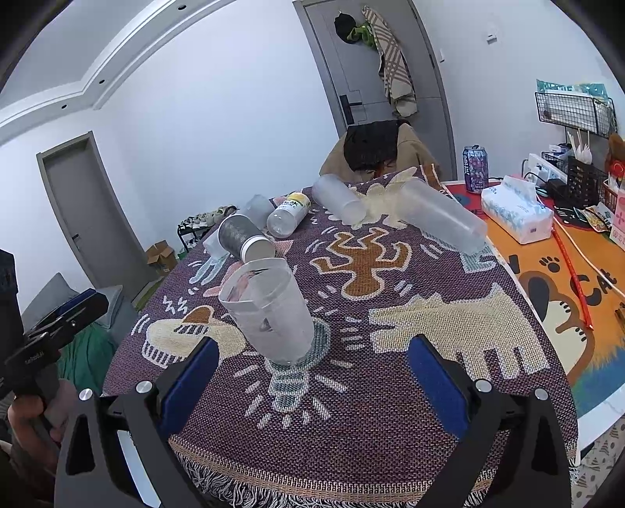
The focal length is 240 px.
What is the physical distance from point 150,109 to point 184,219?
4.079 feet

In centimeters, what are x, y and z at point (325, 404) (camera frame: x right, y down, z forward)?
(1.3, 12.9, 20.1)

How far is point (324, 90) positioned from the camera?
4.617 feet

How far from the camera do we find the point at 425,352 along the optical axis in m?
0.096

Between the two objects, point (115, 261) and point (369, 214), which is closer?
point (369, 214)

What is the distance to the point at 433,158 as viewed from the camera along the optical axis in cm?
81.2

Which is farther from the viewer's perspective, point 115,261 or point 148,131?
point 115,261

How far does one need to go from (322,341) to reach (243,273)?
0.117 metres

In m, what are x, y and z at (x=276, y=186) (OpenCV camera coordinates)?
(-0.301, -0.683, 1.914)

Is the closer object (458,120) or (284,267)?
(284,267)

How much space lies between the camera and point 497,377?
0.156 metres

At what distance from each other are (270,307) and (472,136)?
1656mm

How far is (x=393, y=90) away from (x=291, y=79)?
748 mm

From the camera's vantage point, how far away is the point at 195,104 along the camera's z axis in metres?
1.521

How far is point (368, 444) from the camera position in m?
0.156

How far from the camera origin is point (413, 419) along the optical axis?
0.532 ft

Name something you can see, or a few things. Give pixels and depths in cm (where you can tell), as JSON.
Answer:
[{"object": "can", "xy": [475, 168], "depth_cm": 42.7}, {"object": "tissue pack", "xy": [516, 213]}, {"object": "long frosted tube", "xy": [443, 219], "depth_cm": 32.0}, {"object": "orange mat", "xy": [555, 281]}]

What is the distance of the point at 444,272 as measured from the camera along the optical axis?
29.3 cm
